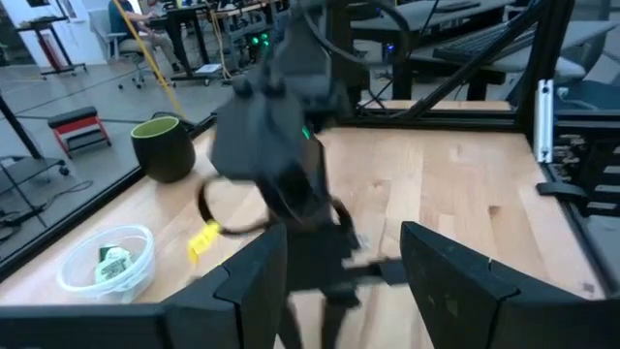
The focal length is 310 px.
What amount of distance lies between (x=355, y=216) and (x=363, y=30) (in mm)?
889

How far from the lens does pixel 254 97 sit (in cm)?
19.8

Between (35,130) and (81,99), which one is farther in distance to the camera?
(81,99)

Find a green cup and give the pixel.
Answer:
(167, 146)

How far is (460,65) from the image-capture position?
33.34 inches

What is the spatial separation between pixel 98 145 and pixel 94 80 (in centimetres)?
288.9

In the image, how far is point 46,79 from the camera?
5.259 meters

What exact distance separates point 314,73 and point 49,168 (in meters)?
3.201

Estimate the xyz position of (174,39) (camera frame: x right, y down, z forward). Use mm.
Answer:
(-1921, -1935, 4339)

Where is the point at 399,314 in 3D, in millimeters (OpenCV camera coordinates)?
(92, 144, 330)

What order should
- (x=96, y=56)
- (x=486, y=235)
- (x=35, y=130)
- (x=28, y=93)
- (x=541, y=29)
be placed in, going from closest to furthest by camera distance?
(x=486, y=235), (x=541, y=29), (x=35, y=130), (x=28, y=93), (x=96, y=56)

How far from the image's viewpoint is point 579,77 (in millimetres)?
1351

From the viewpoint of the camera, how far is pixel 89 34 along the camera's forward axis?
532.6 cm

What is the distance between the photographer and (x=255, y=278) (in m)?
0.068

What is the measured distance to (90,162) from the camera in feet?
9.000

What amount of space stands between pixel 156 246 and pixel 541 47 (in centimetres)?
71.1

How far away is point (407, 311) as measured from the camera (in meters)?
0.331

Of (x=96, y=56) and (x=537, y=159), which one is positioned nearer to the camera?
(x=537, y=159)
